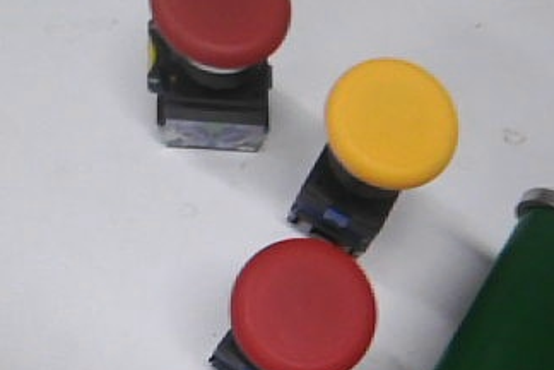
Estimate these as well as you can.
Q1. If the robot finishes with the round red button cap at pixel x=221, y=4 and moves on to the yellow-capped button at pixel x=392, y=119, is its sideways motion in the image to the right or left?
A) right B) left
A1. A

Q2. Hauling the round red button cap at pixel x=221, y=4 over to the yellow-capped button at pixel x=392, y=119, which side of the round red button cap at pixel x=221, y=4 is the trailing side, left or right?
A) left B) right
A2. A

Q3. Were the photo printed and hung upside down on a wall, which of the yellow-capped button at pixel x=392, y=119 or the round red button cap at pixel x=221, y=4 would be seen nearer the floor?
A) the round red button cap B) the yellow-capped button
A3. A

